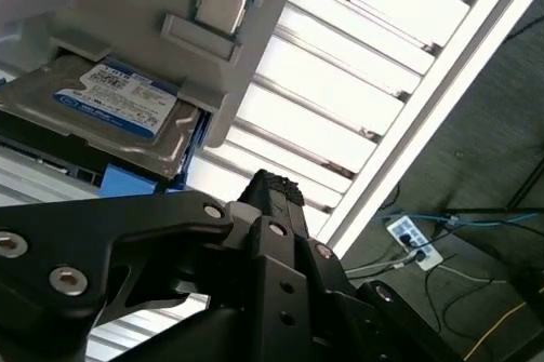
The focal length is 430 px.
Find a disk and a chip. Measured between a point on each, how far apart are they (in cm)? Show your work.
Disk: pixel (111, 99), depth ≈ 26.5 cm
Chip: pixel (221, 8), depth ≈ 30.3 cm
Gap across the image ≈ 10.1 cm
Depth gap = 30.3 − 26.5 = 3.8 cm
Total distance = √(gap across the image² + depth gap²) = √(10.1² + 3.8²) = 10.8 cm
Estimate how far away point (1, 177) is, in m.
0.404
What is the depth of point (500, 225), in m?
1.325
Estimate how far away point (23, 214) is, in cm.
8.1
